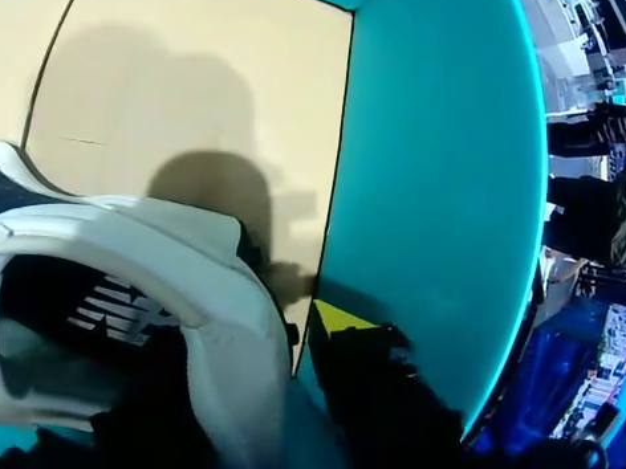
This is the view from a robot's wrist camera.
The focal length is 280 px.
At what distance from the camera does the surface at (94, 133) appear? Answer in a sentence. It's roughly 11.9 centimetres from the lens.
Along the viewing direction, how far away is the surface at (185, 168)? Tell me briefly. Close to 14.6 centimetres.
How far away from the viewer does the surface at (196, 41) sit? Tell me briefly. Approximately 13.2 centimetres.
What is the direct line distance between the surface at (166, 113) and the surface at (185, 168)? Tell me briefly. About 3.6 centimetres.
